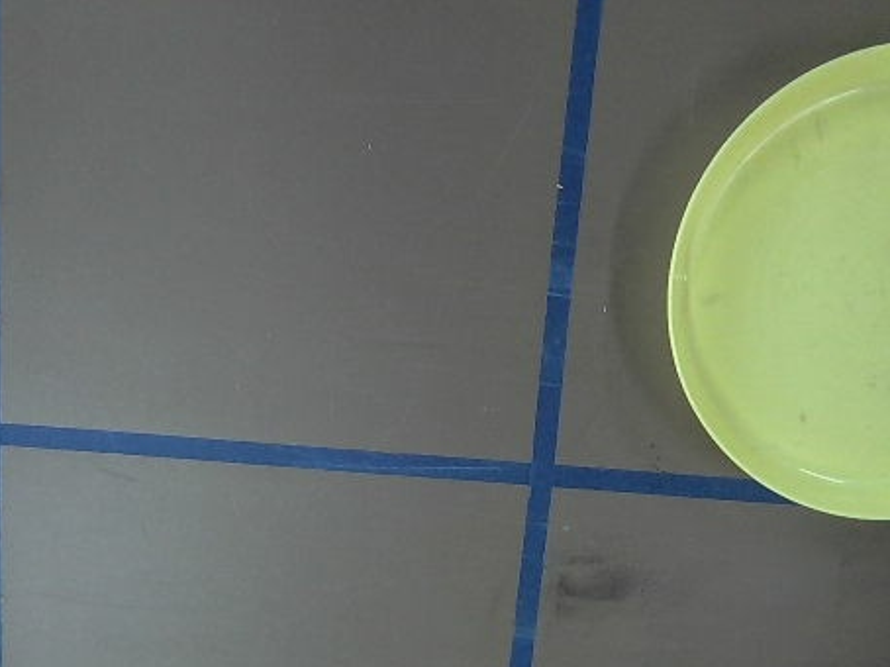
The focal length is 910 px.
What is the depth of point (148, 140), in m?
0.371
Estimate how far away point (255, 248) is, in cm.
37.8
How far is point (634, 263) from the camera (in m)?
0.374
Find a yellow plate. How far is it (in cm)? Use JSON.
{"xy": [845, 267], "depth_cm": 36.7}
